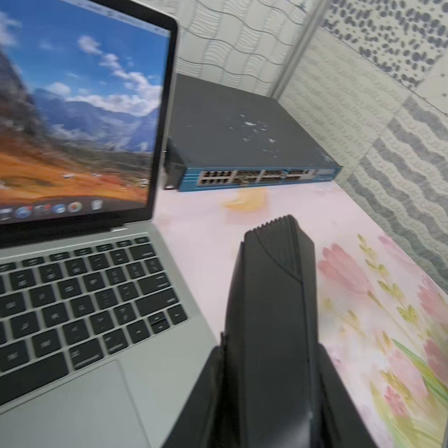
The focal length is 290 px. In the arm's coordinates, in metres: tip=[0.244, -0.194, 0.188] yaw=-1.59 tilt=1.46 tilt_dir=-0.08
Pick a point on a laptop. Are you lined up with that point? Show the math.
Laptop: at (36, 340)
Where the gripper would land if lowered straight down: below the picture
Error right in the picture ≈ -0.100 m
Error up in the picture ≈ 0.072 m
Picture right, in the arm's axes = (cos(yaw), sin(yaw)) = (cos(-1.59), sin(-1.59)) = (-0.019, -1.000)
Picture up, in the arm's axes = (-sin(yaw), cos(yaw)) = (1.000, -0.019)
Move = error right × picture right + error up × picture up = -0.100 × (-0.019, -1.000) + 0.072 × (1.000, -0.019) = (0.074, 0.099) m
New position = tip + move = (0.244, -0.194) + (0.074, 0.099) = (0.318, -0.095) m
Distance to move = √(0.074² + 0.099²) = 0.124 m
Lined up (within 0.02 m)? 0.124 ≥ 0.02, so no
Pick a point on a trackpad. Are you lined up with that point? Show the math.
Trackpad: at (79, 422)
Where the gripper would land if lowered straight down: below the picture
Error right in the picture ≈ -0.050 m
Error up in the picture ≈ 0.033 m
Picture right, in the arm's axes = (cos(yaw), sin(yaw)) = (cos(-1.59), sin(-1.59)) = (-0.019, -1.000)
Picture up, in the arm's axes = (-sin(yaw), cos(yaw)) = (1.000, -0.019)
Move = error right × picture right + error up × picture up = -0.050 × (-0.019, -1.000) + 0.033 × (1.000, -0.019) = (0.034, 0.049) m
New position = tip + move = (0.244, -0.194) + (0.034, 0.049) = (0.278, -0.145) m
Distance to move = √(0.034² + 0.049²) = 0.060 m
Lined up (within 0.02 m)? 0.060 ≥ 0.02, so no
